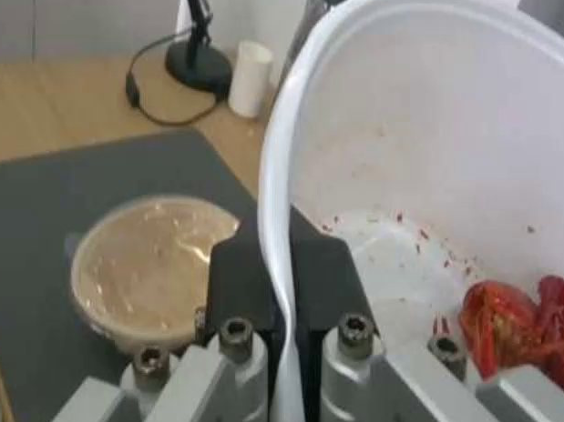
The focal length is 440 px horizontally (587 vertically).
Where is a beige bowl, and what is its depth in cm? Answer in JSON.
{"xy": [139, 267], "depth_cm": 49.6}
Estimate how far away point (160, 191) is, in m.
0.680
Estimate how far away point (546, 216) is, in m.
0.206
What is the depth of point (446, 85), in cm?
19.4
